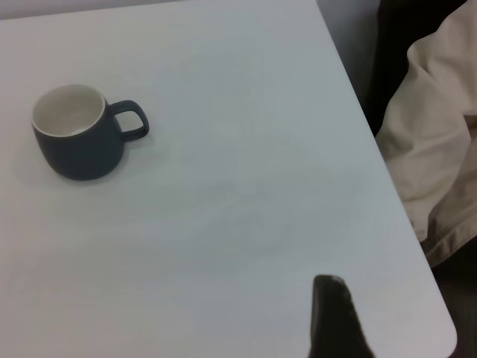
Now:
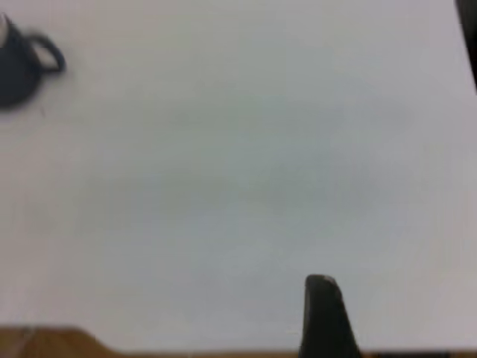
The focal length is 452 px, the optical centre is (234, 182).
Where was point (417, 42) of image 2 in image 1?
[316, 104]
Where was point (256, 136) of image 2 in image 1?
[181, 204]
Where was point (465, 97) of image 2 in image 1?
[364, 147]
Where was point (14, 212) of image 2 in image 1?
out of view
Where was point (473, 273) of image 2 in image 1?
[398, 305]
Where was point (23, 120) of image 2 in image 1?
out of view
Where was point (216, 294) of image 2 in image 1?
out of view
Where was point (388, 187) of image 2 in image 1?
[309, 235]
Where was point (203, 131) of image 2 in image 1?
[129, 205]
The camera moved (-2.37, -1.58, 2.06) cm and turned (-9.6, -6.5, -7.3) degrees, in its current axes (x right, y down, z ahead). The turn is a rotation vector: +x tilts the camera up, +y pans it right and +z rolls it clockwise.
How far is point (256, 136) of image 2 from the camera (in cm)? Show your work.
Same point in image 1: (181, 204)
Lens distortion: small
Corrected for the turn = (181, 204) rotated by (9.6, 6.5, 7.3) degrees = (235, 125)
Shift in x = 235 - 256 = -21 px
Pixels from centre = 235 - 234 = 1 px
Depth = (focal length * move right - pixels from centre * move ahead) / shift = (452 * (-2.37) - 1 * 2.06) / (-21) = (-1071.24 - 2.06) / (-21) = -1073.3 / (-21) = 51.1 cm
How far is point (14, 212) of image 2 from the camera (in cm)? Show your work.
Same point in image 1: out of view, so can't triangulate
Depth ≈ 48.8 cm
